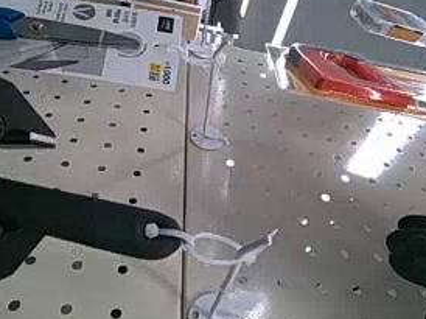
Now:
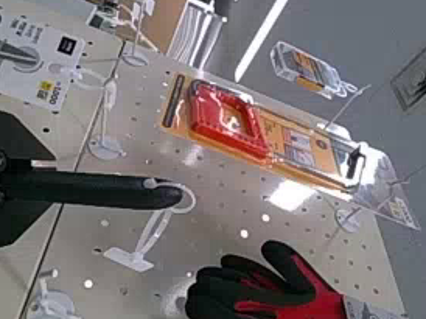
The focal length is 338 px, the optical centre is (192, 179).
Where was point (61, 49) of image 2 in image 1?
[160, 28]
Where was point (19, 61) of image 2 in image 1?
[122, 47]
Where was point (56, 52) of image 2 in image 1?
[157, 32]
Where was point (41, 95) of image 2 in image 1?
[152, 77]
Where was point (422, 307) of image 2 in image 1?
out of view
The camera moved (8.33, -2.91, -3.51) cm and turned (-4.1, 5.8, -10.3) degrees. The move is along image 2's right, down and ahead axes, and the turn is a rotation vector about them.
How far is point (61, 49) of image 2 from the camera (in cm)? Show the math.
Same point in image 1: (160, 28)
Lens distortion: small
With the camera's turn undone = (160, 28) rotated by (4.1, -5.8, 10.3) degrees = (155, -10)
Shift in x = 155 - 61 = 94 px
Pixels from centre = 155 - 192 = -37 px
Depth = (focal length * move right - pixels from centre * move ahead) / shift = (338 * 8.33 - (-37) * (-3.51)) / 94 = (2815.54 - 129.87) / 94 = 2685.67 / 94 = 28.6 cm
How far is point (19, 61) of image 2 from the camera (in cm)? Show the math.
Same point in image 1: (122, 47)
Lens distortion: small
With the camera's turn undone = (122, 47) rotated by (4.1, -5.8, 10.3) degrees = (111, 1)
Shift in x = 111 - 19 = 92 px
Pixels from centre = 111 - 192 = -81 px
Depth = (focal length * move right - pixels from centre * move ahead) / shift = (338 * 8.33 - (-81) * (-3.51)) / 92 = (2815.54 - 284.31) / 92 = 2531.23 / 92 = 27.5 cm
